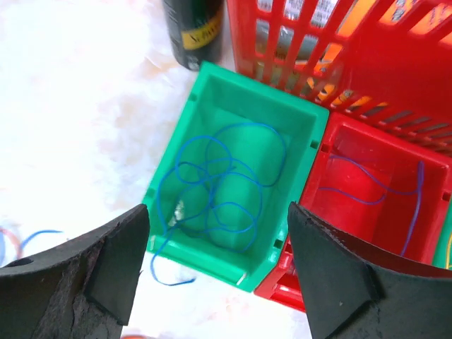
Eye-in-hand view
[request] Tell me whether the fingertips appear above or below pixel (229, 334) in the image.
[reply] Above
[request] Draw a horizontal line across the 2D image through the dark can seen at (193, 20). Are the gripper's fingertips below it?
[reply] Yes
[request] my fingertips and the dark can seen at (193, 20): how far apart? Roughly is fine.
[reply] About 0.17 meters
